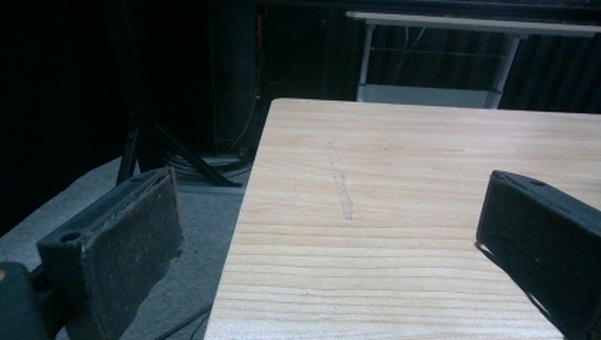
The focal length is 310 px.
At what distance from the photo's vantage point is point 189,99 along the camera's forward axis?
1.33 metres

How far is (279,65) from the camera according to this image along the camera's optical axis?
54.02 inches

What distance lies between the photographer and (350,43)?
1.31 meters

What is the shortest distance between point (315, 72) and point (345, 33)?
0.675 ft

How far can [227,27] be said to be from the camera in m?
1.23

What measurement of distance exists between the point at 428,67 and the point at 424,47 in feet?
0.28

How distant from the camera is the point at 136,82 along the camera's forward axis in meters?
0.75

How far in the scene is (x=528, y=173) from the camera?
313 millimetres

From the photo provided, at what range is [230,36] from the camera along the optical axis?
4.075 ft

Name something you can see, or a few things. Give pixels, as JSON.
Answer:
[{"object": "faint scratch", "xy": [340, 187]}]

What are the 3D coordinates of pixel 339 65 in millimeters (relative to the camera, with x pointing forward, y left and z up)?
(1354, -171, 460)

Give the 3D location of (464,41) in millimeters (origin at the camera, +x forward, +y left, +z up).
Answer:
(1247, -667, 525)

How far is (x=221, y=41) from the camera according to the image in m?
1.25

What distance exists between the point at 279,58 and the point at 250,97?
0.21 metres

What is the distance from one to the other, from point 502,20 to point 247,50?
0.92 metres
